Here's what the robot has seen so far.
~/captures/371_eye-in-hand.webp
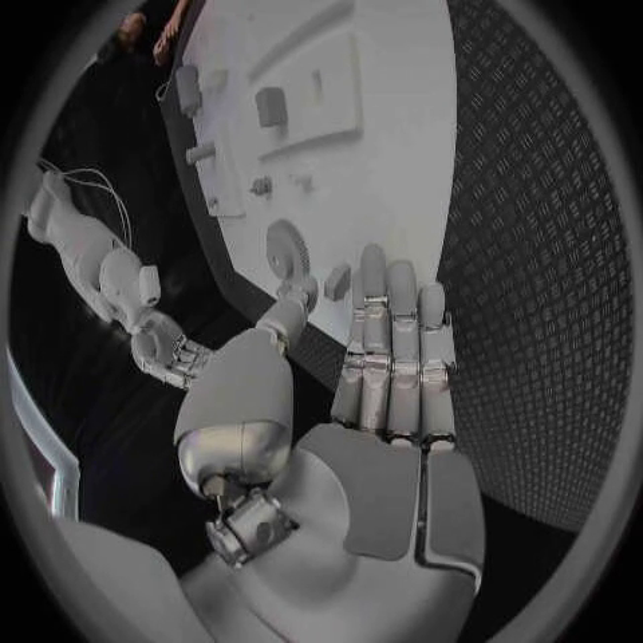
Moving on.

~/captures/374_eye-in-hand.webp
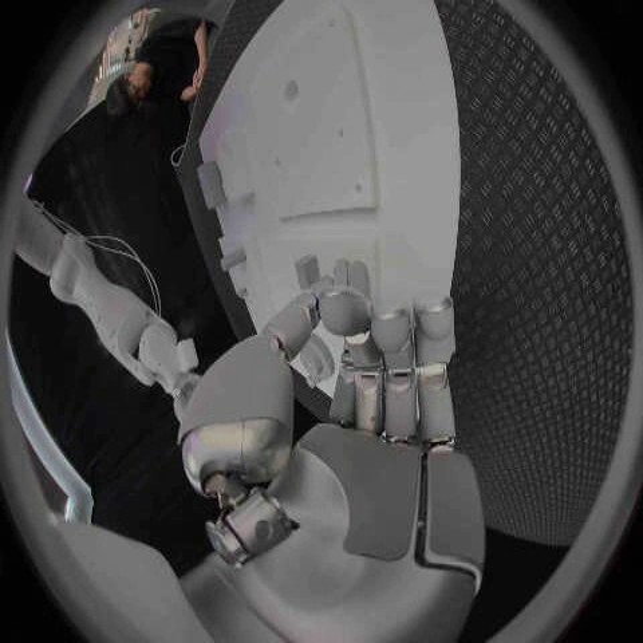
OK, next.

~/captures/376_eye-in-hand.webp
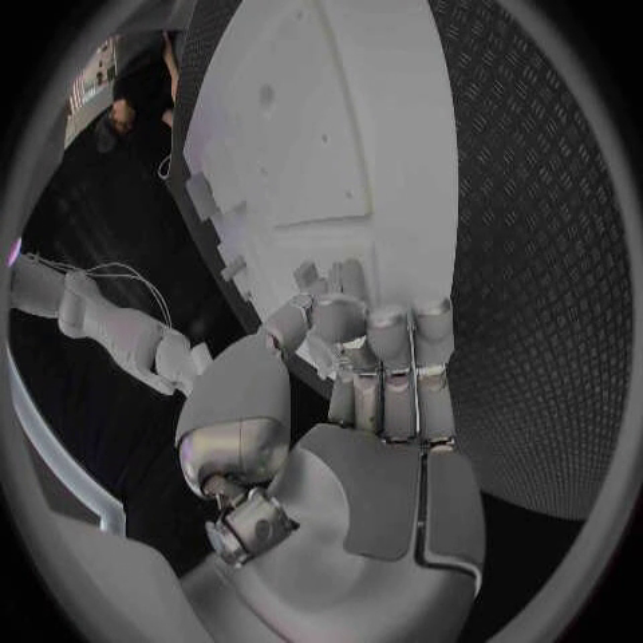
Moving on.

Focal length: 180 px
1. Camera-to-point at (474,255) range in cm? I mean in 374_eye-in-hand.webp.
About 8.3 cm.
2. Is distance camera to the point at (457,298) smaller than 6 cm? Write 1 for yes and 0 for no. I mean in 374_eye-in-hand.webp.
0
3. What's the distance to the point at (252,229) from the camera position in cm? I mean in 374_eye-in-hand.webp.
Close to 22.4 cm.
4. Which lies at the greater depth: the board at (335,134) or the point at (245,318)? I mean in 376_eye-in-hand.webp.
I'd go with the point at (245,318).
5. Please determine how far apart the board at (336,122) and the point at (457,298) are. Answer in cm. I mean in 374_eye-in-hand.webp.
It comes to 12.0 cm.
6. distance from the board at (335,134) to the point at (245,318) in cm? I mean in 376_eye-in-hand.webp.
About 54.4 cm, straight-line.
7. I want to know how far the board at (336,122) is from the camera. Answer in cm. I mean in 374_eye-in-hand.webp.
9.0 cm.
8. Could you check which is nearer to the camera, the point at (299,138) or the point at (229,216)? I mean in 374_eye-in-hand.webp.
the point at (299,138)
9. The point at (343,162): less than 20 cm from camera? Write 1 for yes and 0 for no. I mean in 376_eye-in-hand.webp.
1
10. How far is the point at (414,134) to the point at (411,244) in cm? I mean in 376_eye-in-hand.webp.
My estimate is 5.1 cm.
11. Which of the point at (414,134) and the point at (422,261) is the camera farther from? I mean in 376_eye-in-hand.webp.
Looks like the point at (422,261).
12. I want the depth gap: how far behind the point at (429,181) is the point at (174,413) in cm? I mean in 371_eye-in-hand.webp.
It's 60.9 cm deeper.
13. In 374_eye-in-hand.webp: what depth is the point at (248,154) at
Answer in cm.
16.1 cm or so.
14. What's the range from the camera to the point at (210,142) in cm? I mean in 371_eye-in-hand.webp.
Its depth is about 15.7 cm.
